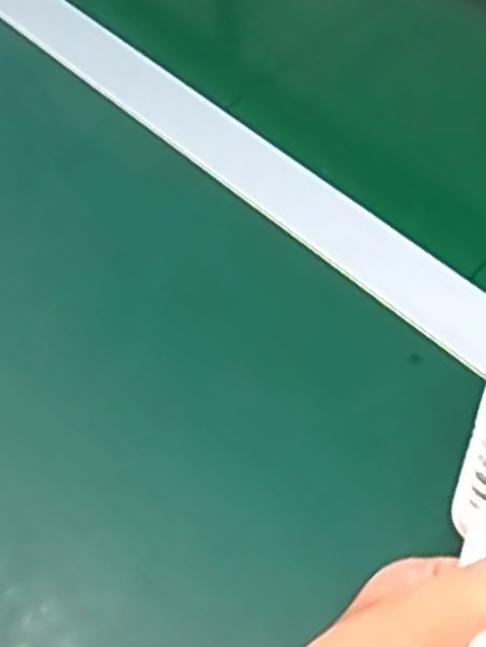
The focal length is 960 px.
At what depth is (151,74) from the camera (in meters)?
0.43

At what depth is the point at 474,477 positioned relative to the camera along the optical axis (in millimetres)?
351

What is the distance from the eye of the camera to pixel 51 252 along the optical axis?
1.679 feet

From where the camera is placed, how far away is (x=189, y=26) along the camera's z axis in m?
1.21

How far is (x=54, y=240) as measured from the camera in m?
0.52

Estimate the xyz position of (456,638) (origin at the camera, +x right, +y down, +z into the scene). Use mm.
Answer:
(67, 98, 305)

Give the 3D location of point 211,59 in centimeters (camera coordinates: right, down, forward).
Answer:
(-4.2, -36.0, 129.4)

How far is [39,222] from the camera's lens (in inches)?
20.78

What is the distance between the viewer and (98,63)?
0.44 metres

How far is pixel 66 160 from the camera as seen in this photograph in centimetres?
55.0

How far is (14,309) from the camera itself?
0.49m

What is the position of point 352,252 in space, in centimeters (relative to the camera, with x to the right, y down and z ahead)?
(4.7, -3.1, 41.0)
